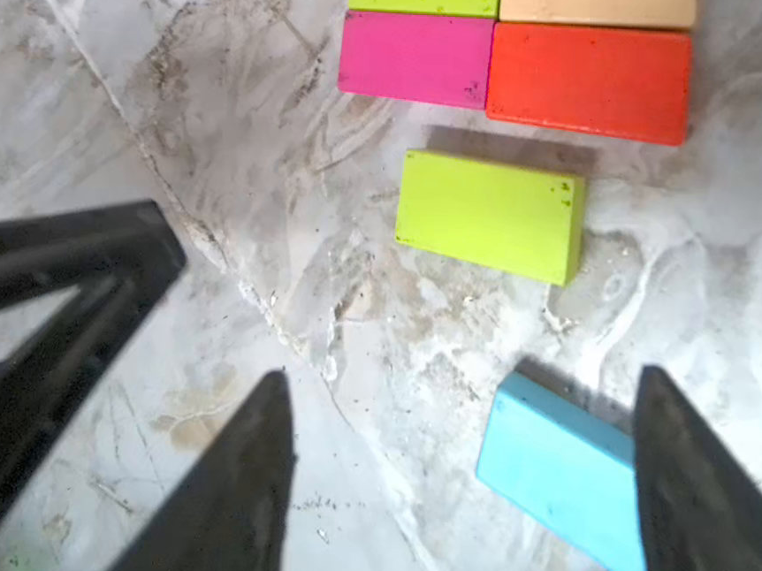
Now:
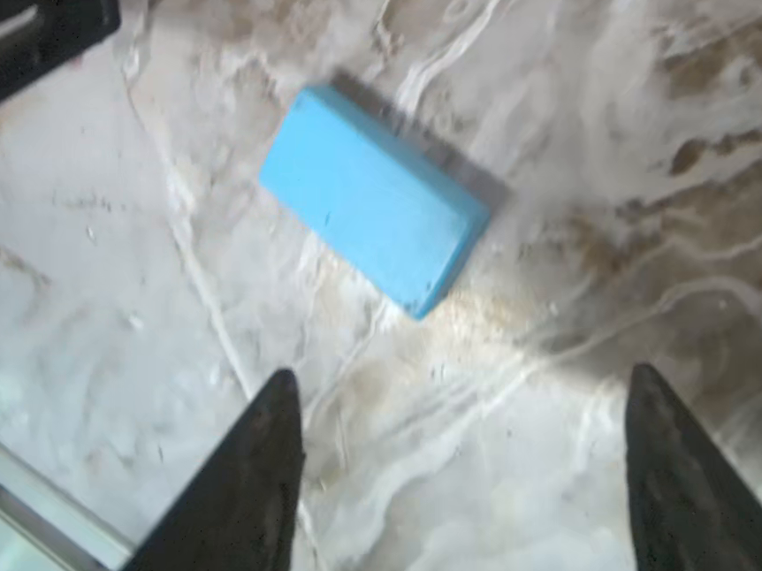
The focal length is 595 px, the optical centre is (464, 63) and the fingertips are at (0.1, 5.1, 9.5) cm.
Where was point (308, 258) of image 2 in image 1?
[530, 536]
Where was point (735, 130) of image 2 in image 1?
out of view
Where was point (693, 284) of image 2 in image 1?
out of view
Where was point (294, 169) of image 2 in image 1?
[508, 463]
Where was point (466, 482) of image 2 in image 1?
out of view
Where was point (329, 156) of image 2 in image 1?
[535, 447]
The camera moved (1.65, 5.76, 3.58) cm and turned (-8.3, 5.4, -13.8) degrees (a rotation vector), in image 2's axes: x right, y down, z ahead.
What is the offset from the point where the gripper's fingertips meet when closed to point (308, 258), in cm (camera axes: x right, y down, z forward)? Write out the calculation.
Match in image 1: (530, 536)
Lens distortion: small, but non-square pixels can throw off triangulation
Depth ≈ 16.9 cm
Right of the camera ≈ -4.4 cm
Down from the camera ≈ 5.2 cm
From the fingertips = (right, down, depth) - fingertips = (-4.4, 5.2, 16.9) - (0.1, 5.1, 9.5) = (-4.5, 0.1, 7.4) cm
Between the fingers? no
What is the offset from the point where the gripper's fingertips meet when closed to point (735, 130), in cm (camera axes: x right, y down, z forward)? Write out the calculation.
Match in image 1: out of view, so can't triangulate
Depth ≈ 13.4 cm
Right of the camera = (x - centre x) * depth / focal length = (735 - 464) * 13.4 / 595 = 6.1 cm
Down from the camera = (y - centre y) * depth / focal length = (130 - 63) * 13.4 / 595 = 1.5 cm
From the fingertips = (right, down, depth) - fingertips = (6.1, 1.5, 13.4) - (0.1, 5.1, 9.5) = (6.0, -3.6, 3.9) cm
Between the fingers? no
